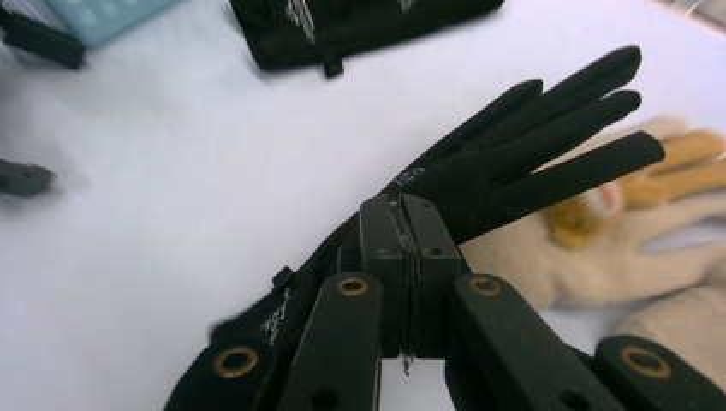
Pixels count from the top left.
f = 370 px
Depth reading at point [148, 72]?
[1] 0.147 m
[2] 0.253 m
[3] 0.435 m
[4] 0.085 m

2

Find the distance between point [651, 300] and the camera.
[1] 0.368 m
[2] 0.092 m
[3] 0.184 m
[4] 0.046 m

3

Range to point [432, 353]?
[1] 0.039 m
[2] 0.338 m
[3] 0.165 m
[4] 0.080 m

4

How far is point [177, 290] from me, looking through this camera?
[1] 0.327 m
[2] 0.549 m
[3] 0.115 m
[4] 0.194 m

4

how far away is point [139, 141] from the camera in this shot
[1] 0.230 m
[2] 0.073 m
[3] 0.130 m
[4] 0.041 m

1

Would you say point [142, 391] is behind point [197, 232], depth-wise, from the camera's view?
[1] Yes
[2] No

2

